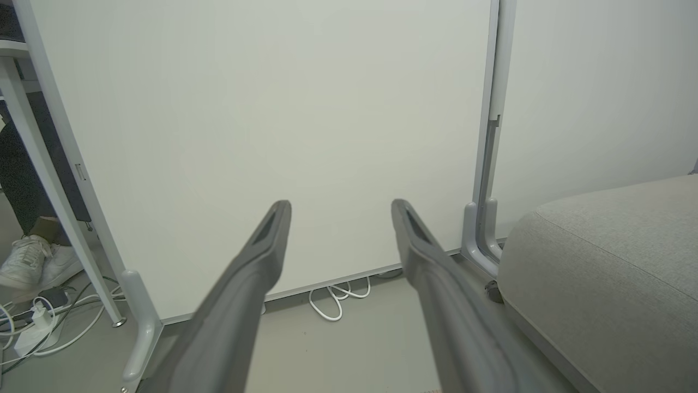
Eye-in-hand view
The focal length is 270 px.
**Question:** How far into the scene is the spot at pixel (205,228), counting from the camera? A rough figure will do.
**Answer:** Its depth is about 642 mm.

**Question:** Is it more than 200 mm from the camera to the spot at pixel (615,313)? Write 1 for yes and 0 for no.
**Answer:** 1

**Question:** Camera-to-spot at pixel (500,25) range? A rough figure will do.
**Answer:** It's about 677 mm away.

